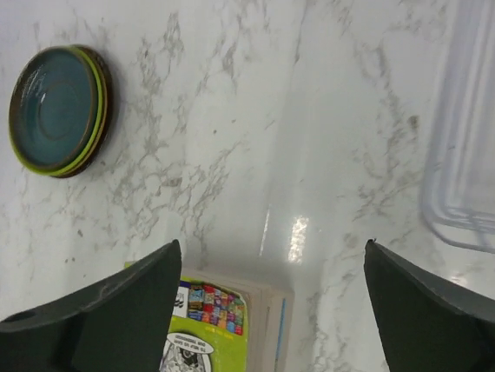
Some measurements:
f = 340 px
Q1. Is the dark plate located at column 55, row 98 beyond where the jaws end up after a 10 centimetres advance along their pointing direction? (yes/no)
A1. yes

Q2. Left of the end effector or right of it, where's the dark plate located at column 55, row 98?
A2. left

